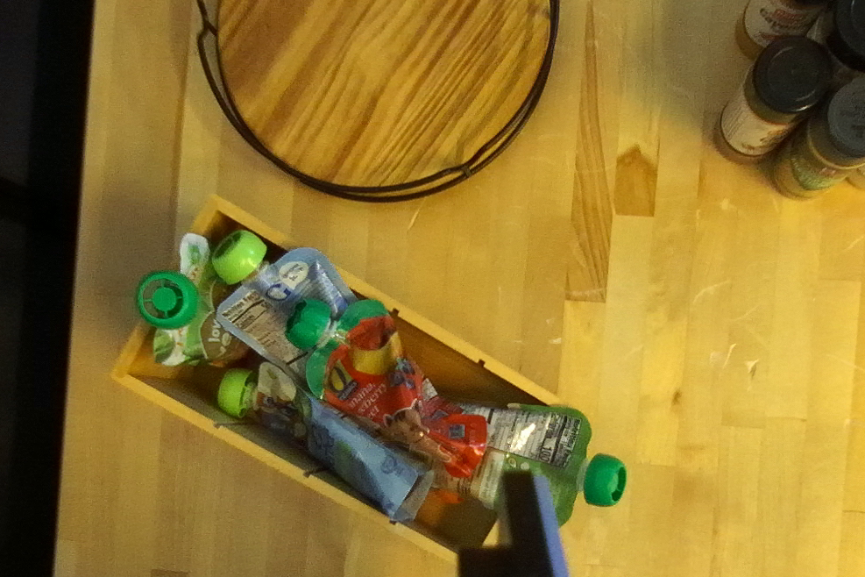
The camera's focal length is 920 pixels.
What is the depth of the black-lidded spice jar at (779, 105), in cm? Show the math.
Actual size ≈ 4.0 cm
Opposite edges: (745, 76), (798, 122)
Size in the image = √((798 − 745)² + (122 − 76)²) = 70 px
Depth = focal length × actual size / size in the image = 920 × 4.0 / 70 = 52.6 cm
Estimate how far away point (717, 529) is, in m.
0.64
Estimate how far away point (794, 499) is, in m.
0.63
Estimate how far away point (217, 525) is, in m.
0.67
